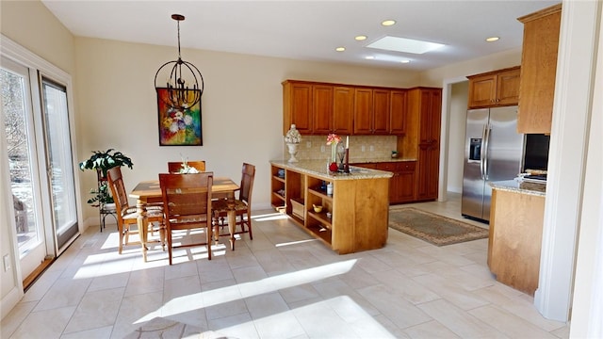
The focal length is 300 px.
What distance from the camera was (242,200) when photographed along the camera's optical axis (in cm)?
411

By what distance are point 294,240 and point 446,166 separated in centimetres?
391

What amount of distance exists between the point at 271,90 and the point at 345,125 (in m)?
1.50

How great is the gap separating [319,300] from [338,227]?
107 centimetres

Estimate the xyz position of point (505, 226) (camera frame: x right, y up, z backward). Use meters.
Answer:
(1.80, -0.50, -2.65)

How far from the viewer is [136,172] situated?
4738mm

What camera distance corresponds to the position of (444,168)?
6156 millimetres

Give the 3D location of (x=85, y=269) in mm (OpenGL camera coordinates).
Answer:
(-2159, -1002, -3008)

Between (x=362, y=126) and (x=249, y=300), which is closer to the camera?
(x=249, y=300)

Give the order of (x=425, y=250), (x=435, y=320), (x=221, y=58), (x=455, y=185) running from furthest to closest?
1. (x=455, y=185)
2. (x=221, y=58)
3. (x=425, y=250)
4. (x=435, y=320)

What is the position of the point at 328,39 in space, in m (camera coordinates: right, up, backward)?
(0.39, 1.89, -4.36)

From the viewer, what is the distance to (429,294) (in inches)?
101

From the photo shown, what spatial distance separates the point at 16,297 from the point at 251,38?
12.5 ft

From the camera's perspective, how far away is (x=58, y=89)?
3.80m

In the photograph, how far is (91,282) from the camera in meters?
2.73

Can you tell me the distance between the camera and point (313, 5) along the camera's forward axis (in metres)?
3.21

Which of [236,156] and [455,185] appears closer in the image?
[236,156]

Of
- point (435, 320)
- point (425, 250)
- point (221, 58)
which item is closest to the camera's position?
point (435, 320)

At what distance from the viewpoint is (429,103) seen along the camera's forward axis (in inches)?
235

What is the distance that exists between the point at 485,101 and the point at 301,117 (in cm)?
291

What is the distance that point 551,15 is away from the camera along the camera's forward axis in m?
2.35

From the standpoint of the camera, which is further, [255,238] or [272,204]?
[272,204]

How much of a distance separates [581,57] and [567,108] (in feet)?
1.06
